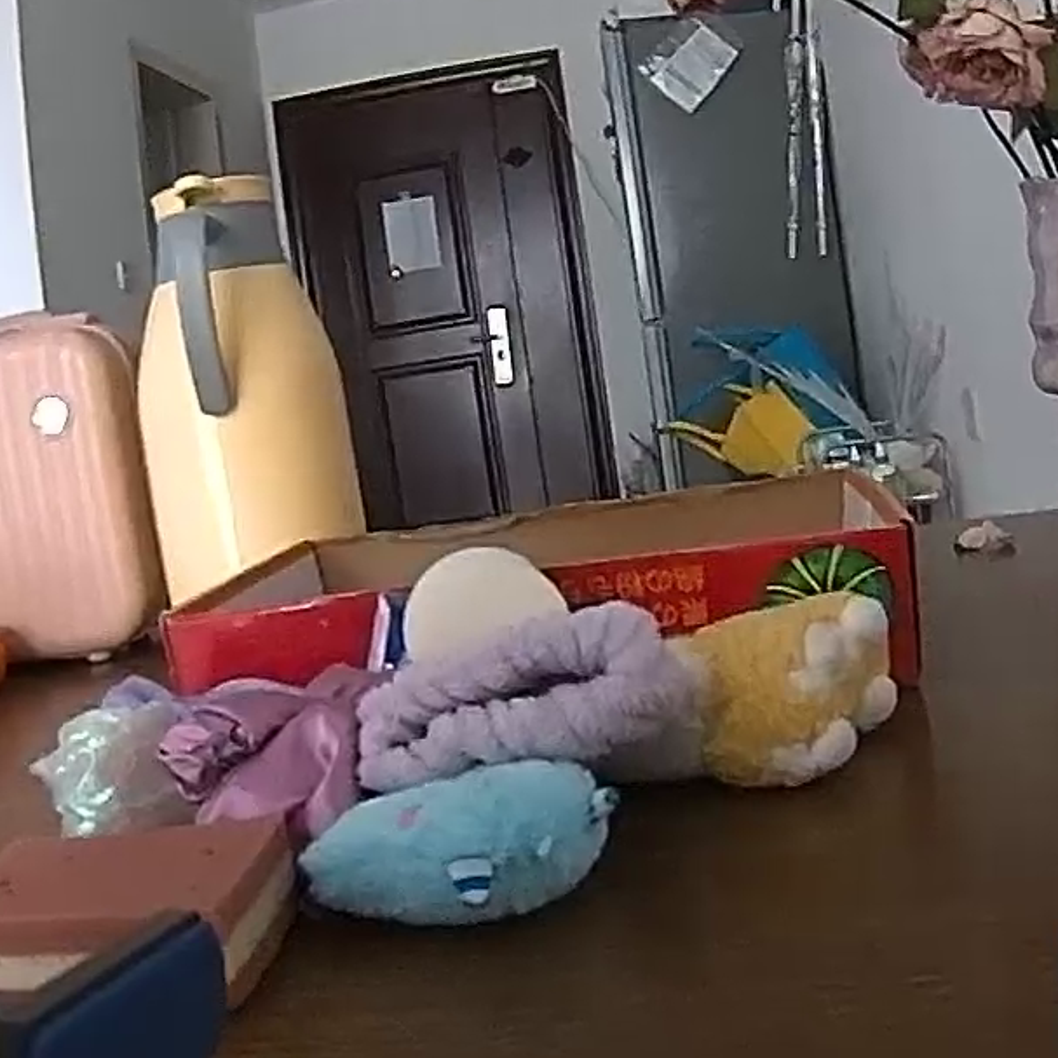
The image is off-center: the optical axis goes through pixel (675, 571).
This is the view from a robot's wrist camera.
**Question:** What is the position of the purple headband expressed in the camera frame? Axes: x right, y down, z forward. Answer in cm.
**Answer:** [-3.9, 2.4, 39.3]

